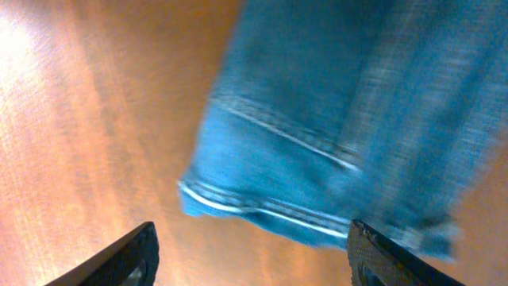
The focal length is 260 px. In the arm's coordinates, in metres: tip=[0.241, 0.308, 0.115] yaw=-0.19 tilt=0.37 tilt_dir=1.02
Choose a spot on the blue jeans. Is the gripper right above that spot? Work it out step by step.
Blue jeans: at (355, 120)
Going straight down, the gripper lands at: (239, 184)
Offset right in the picture ≈ 0.076 m
Offset up in the picture ≈ 0.041 m
Picture right, in the arm's axes = (cos(yaw), sin(yaw)) = (cos(-0.19), sin(-0.19)) = (0.982, -0.189)
Picture up, in the arm's axes = (-sin(yaw), cos(yaw)) = (0.189, 0.982)
Move = offset right · picture right + offset up · picture up = 0.076 · (0.982, -0.189) + 0.041 · (0.189, 0.982) = (0.082, 0.026) m
New position = tip + move = (0.241, 0.308) + (0.082, 0.026) = (0.323, 0.334) m
Distance to move = √(0.082² + 0.026²) = 0.086 m
Lined up (within 0.02 m)? 0.086 ≥ 0.02, so no
